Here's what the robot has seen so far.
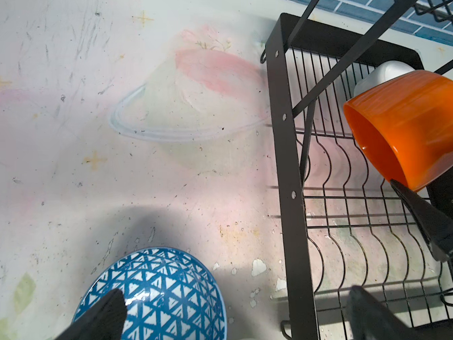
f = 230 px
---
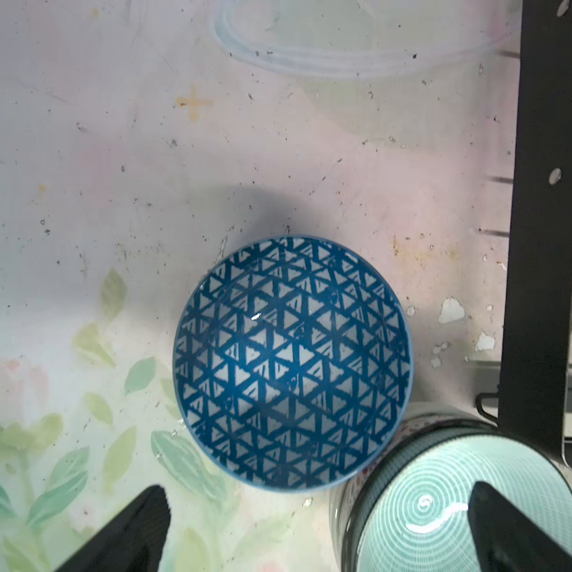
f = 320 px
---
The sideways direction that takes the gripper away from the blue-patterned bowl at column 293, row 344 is right.
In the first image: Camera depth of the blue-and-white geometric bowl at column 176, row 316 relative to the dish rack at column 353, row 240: closer.
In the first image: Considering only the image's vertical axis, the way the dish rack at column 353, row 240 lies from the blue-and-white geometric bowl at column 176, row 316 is up.
